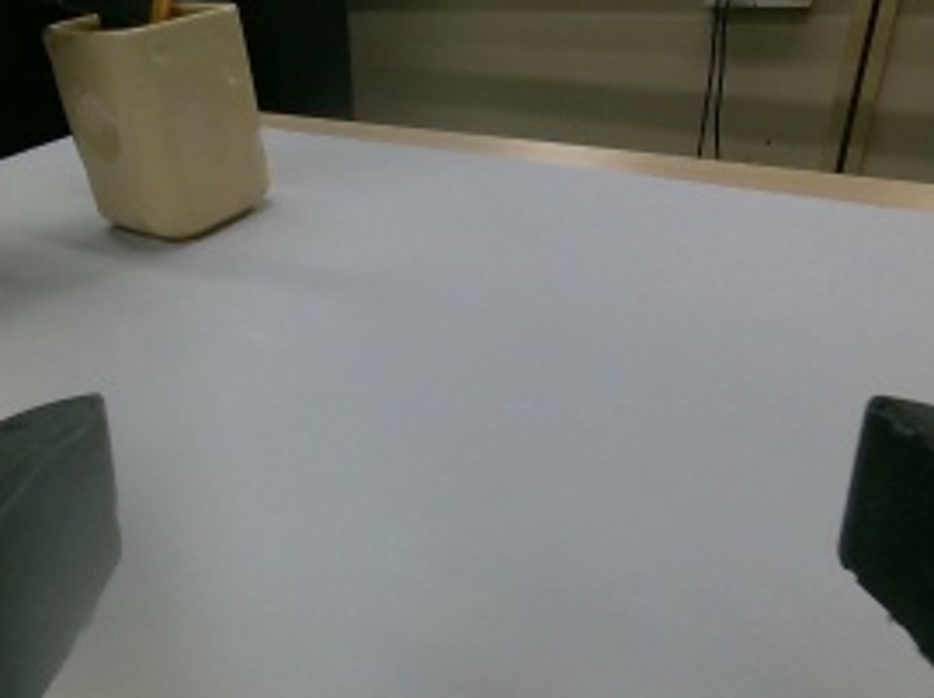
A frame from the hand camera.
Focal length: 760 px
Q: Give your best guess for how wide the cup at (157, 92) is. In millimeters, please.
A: 96 mm or so.
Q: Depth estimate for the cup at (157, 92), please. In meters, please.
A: Its depth is about 0.364 m.
